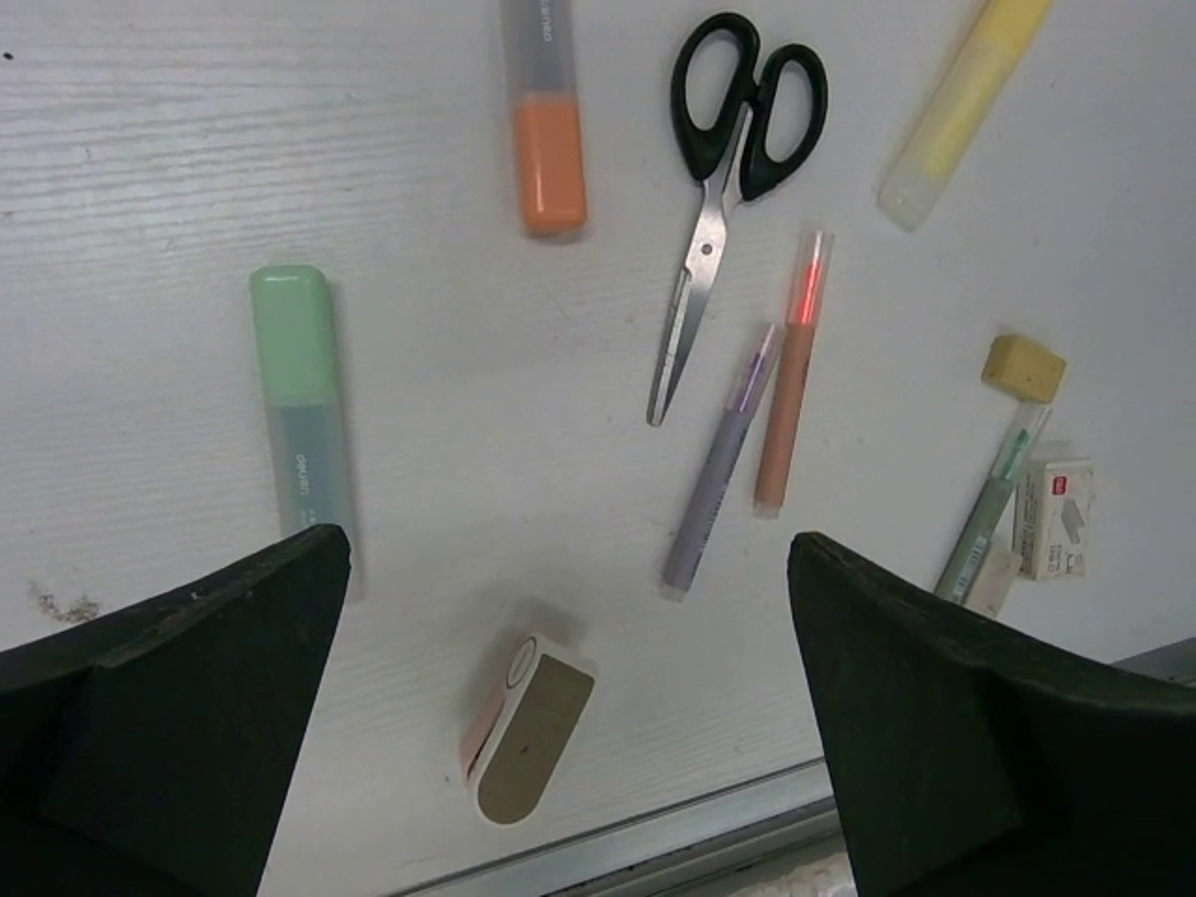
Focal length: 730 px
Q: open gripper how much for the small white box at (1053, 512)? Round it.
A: approximately 3 cm
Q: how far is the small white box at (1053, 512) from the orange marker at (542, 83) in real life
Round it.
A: approximately 29 cm
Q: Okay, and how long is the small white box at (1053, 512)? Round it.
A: approximately 6 cm
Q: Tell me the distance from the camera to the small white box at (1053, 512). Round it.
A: approximately 34 cm
